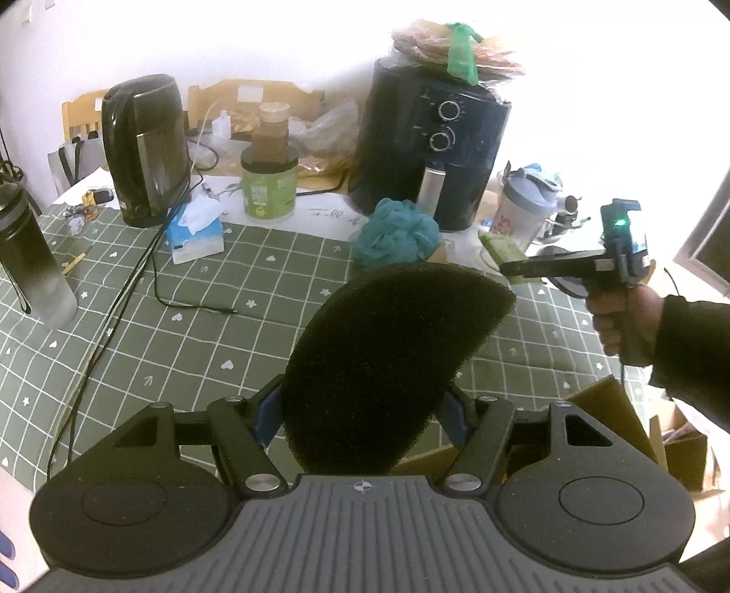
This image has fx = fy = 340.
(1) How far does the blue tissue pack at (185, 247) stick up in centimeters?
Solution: approximately 3.6 cm
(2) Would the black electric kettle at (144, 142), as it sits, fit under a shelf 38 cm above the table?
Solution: yes
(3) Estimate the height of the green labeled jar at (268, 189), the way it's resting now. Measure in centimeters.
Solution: approximately 10.1 cm
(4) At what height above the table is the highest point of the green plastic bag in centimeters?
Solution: approximately 36.0 cm
